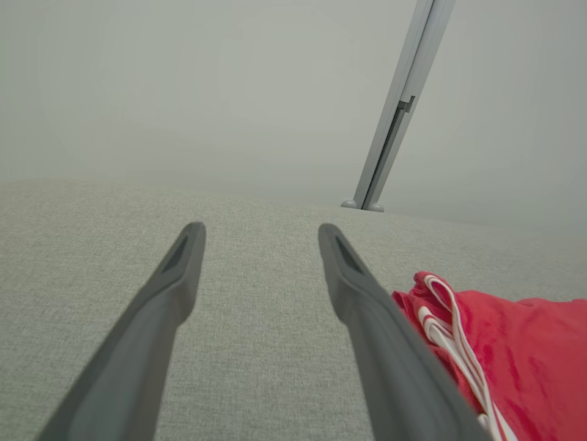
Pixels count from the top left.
Not the pixel distance, the real one: how far is the spot at pixel (x=579, y=65) from the garment at pixel (x=541, y=356)?
a) 41cm
b) 72cm
-> b
Work out whether the spot at pixel (x=571, y=87) or the garment at pixel (x=541, y=356) is the more distant one.
a) the garment at pixel (x=541, y=356)
b) the spot at pixel (x=571, y=87)
-> b
How do the spot at pixel (x=563, y=307) and the spot at pixel (x=346, y=78) compare, which is closer to the camera?
a) the spot at pixel (x=563, y=307)
b) the spot at pixel (x=346, y=78)
-> a
Tell me how far it is between the spot at pixel (x=538, y=173) and the spot at pixel (x=571, y=87).
a) 10cm
b) 41cm
c) 20cm
-> c
How far away does the spot at pixel (x=395, y=156) sit from the point where this was shot?
a) 127cm
b) 72cm
-> b
Camera-to-spot at pixel (x=579, y=65) range?
a) 63cm
b) 15cm
c) 31cm
-> a
Find the distance between the spot at pixel (x=492, y=418) and the spot at pixel (x=563, y=307).
a) 30cm
b) 121cm
c) 15cm
d) 60cm
-> c
Which sits closer to the camera, the spot at pixel (x=492, y=418) or the spot at pixel (x=538, y=173), in this frame?
a) the spot at pixel (x=492, y=418)
b) the spot at pixel (x=538, y=173)
-> a
